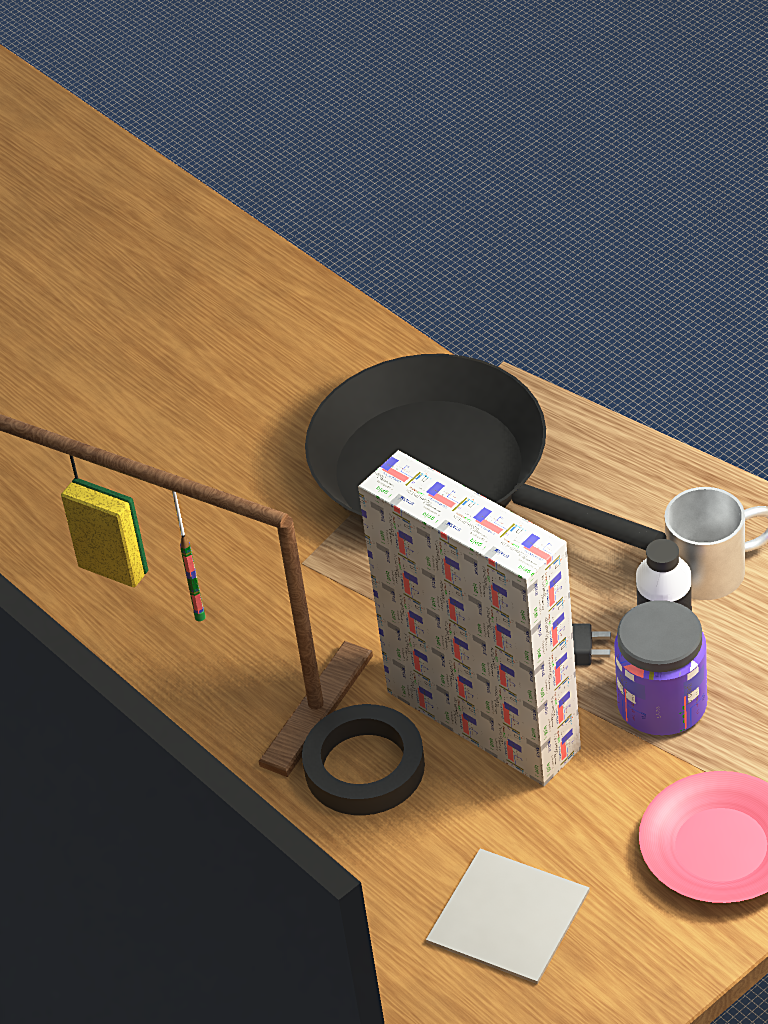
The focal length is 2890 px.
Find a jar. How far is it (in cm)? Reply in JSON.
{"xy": [661, 668], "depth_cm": 256.6}
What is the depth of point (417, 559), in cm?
251.0
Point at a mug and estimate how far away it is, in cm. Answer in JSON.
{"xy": [712, 538], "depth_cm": 278.5}
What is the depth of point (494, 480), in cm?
287.3
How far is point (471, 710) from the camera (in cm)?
261.3
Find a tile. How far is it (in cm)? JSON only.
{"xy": [508, 915], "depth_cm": 251.1}
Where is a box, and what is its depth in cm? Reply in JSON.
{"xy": [473, 615], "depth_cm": 250.5}
